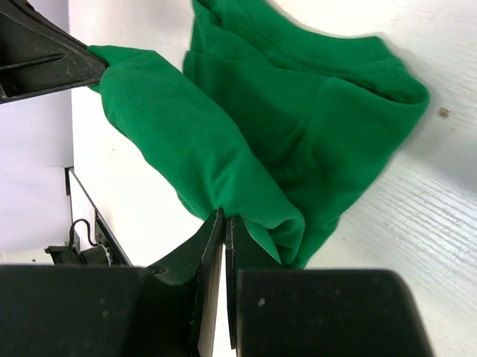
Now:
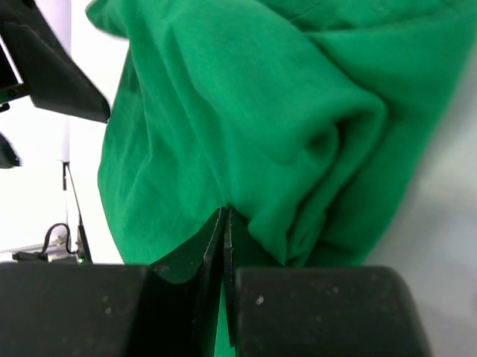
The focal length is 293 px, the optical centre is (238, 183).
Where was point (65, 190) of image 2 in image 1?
[68, 194]
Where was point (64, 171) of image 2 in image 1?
[67, 176]
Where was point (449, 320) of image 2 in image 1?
[426, 122]
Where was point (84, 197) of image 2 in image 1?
[102, 190]
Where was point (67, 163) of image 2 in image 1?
[70, 168]
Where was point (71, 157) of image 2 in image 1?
[76, 159]
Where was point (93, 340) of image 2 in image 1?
on the gripper
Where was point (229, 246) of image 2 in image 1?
on the gripper
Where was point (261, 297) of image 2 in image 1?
on the gripper
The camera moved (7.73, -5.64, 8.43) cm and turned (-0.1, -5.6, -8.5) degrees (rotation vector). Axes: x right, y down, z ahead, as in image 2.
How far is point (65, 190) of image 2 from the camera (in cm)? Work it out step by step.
In image 1: (68, 194)
Lens distortion: small
Corrected for the turn = (68, 194) rotated by (0.1, 5.6, 8.5) degrees = (105, 171)
Disparity in x = 105 - 65 = 40 px
Pixels from centre = 105 - 238 = -133 px
Depth = (focal length * move right - pixels from centre * move ahead) / disparity = (293 * 7.73 - (-133) * 8.43) / 40 = (2264.89 - (-1121.19)) / 40 = 3386.08 / 40 = 84.7 cm
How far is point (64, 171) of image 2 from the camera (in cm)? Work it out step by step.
In image 1: (67, 176)
Lens distortion: small
Corrected for the turn = (67, 176) rotated by (0.1, 5.6, 8.5) degrees = (106, 154)
Disparity in x = 106 - 64 = 42 px
Pixels from centre = 106 - 238 = -132 px
Depth = (focal length * move right - pixels from centre * move ahead) / disparity = (293 * 7.73 - (-132) * 8.43) / 42 = (2264.89 - (-1112.76)) / 42 = 3377.65 / 42 = 80.4 cm
